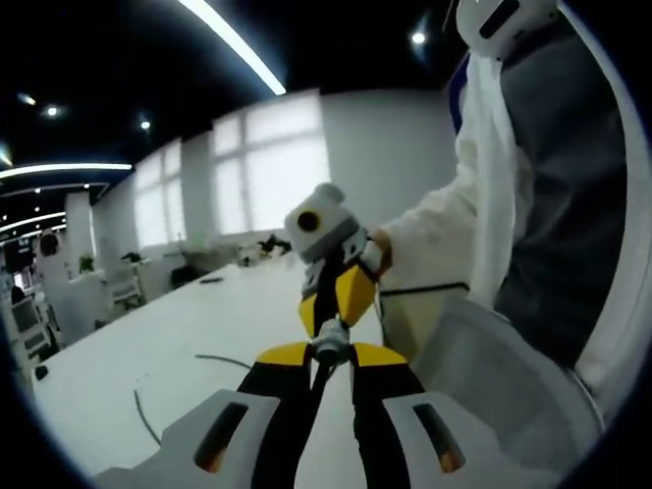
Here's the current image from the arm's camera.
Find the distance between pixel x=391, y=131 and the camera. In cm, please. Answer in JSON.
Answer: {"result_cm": 210.7}
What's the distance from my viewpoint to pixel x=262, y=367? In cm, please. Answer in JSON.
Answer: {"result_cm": 7.5}
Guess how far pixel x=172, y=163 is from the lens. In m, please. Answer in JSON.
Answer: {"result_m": 2.487}
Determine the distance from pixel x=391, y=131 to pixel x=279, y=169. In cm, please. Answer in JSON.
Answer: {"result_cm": 136.2}
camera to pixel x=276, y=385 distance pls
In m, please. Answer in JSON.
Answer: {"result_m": 0.065}
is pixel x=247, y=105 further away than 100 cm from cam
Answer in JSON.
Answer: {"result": true}
